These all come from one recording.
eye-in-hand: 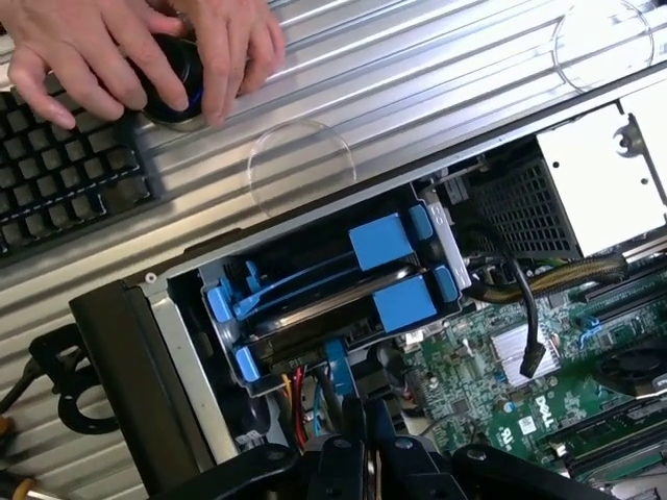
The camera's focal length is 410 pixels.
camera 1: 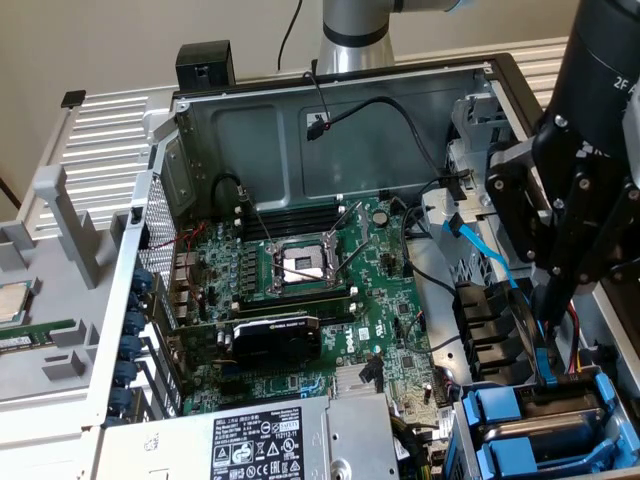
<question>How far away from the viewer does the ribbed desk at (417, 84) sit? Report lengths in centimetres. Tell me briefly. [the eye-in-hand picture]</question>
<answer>Estimated at 36.8 centimetres.</answer>
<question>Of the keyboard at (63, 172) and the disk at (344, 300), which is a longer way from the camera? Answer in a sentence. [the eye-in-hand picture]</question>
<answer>The keyboard is deeper.</answer>
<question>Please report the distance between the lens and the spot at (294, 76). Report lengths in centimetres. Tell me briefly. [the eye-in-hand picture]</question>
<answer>Close to 36.5 centimetres.</answer>
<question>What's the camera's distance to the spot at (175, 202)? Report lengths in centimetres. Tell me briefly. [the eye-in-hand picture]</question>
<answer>Close to 36.1 centimetres.</answer>
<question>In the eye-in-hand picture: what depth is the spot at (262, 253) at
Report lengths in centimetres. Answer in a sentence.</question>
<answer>The depth is 24.9 centimetres.</answer>
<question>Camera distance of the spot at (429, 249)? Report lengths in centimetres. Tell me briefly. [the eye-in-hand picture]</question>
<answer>Around 21.1 centimetres.</answer>
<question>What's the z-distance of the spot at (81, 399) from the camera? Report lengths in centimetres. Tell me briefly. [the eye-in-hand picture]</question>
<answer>Approximately 34.8 centimetres.</answer>
